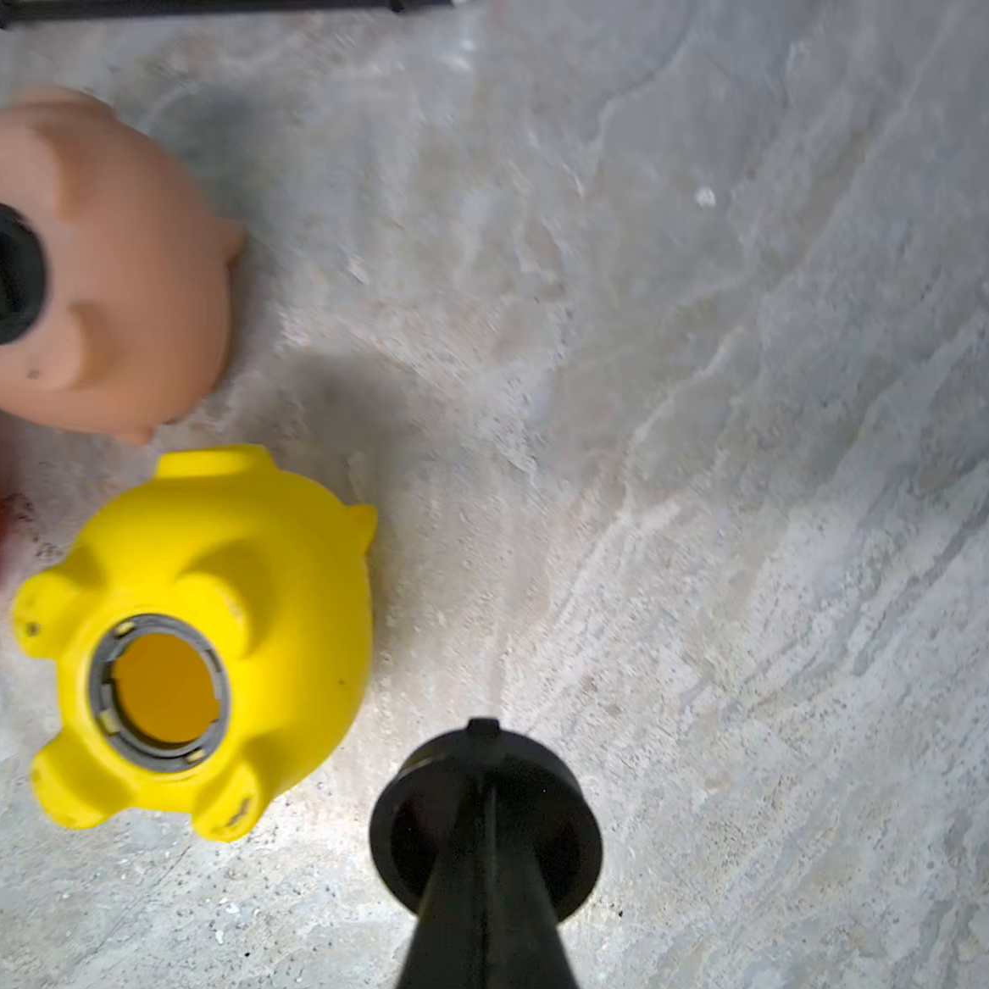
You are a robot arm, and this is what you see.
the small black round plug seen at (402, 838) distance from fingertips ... 1.2 cm
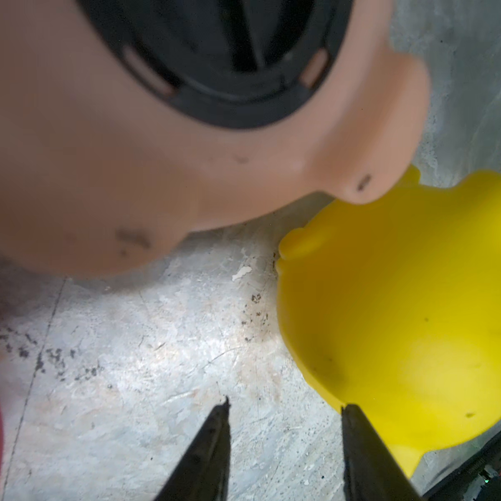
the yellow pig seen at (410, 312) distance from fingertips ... 5.3 cm
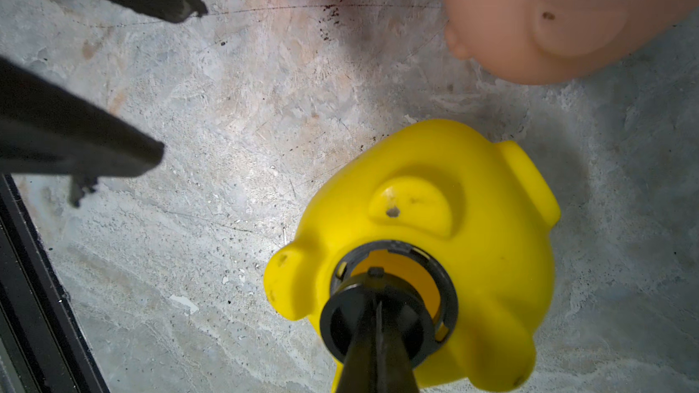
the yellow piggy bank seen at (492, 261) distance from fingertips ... 4.5 cm
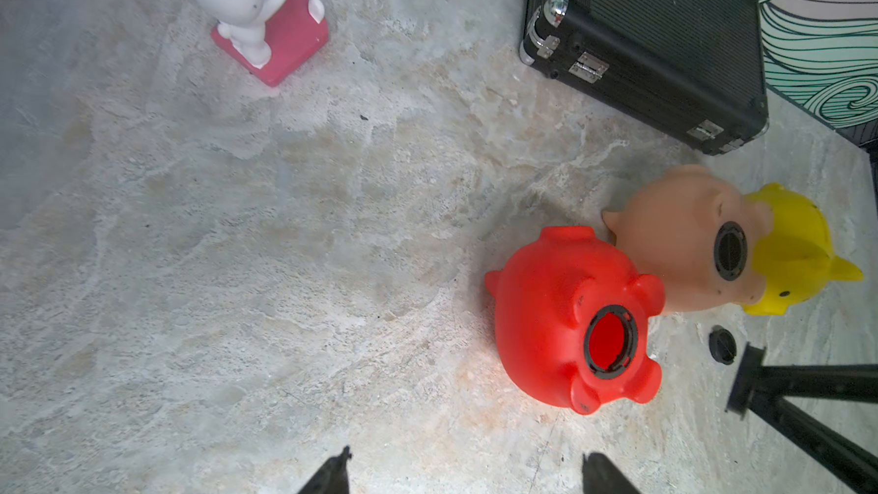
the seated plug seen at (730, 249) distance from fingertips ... 28.1 cm
